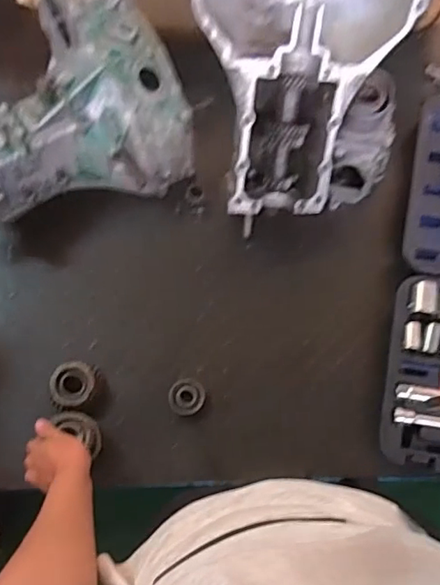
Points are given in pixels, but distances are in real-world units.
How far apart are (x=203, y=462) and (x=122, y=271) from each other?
12.10 inches

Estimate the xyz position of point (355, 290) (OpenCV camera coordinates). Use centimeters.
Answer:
(20.1, 0.7, 82.8)

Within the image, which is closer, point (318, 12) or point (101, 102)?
point (318, 12)

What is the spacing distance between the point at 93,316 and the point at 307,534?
54.2cm

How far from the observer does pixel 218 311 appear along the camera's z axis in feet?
2.668

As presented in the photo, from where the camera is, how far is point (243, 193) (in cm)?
78.3

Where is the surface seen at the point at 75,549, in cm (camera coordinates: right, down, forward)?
(-14.1, 24.8, 47.6)

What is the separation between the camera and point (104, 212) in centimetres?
86.6

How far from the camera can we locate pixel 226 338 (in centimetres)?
79.8

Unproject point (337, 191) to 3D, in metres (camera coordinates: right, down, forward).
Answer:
(0.173, -0.133, 0.865)

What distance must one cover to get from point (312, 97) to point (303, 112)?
19mm

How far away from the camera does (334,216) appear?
2.852ft

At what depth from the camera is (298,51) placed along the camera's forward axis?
2.376ft

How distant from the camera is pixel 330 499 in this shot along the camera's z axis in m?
0.463

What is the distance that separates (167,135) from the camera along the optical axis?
82.8 cm

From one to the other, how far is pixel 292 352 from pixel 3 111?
49.9 cm

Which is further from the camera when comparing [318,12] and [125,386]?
[125,386]

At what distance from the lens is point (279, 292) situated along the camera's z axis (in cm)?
82.3

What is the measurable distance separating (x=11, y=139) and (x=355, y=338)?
1.764 feet

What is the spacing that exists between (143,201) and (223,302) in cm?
19.6
